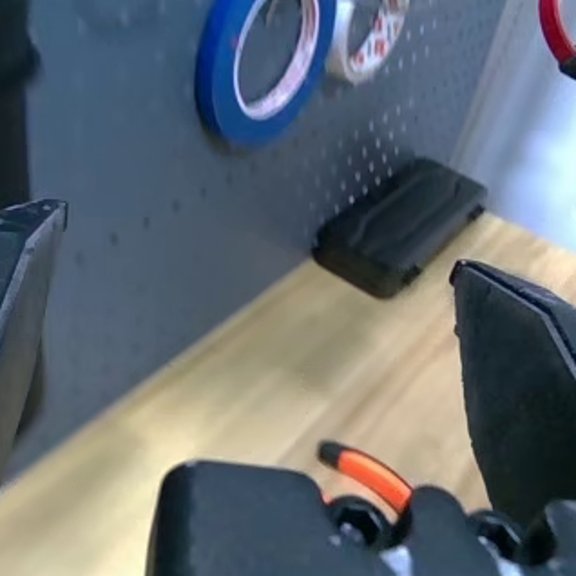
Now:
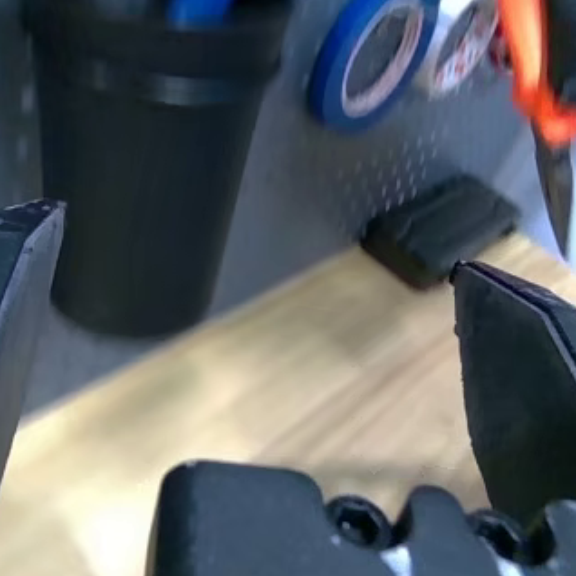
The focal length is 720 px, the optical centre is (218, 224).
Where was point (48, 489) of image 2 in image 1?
out of view
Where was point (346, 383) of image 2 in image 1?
[316, 417]
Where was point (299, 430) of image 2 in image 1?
hidden
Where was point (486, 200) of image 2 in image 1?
[447, 183]
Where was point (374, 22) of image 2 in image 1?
[255, 10]
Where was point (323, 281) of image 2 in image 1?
[276, 306]
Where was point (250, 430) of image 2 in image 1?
hidden
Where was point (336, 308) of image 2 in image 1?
[293, 335]
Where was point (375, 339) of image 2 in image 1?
[342, 363]
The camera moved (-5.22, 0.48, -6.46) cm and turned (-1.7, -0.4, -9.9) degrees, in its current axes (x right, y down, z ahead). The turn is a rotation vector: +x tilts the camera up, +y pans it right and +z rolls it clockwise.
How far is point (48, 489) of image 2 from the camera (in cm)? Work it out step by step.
Same point in image 1: out of view, so can't triangulate
Depth ≈ 42.8 cm
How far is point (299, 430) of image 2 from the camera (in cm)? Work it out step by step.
Same point in image 1: hidden, so can't triangulate
Depth ≈ 48.9 cm
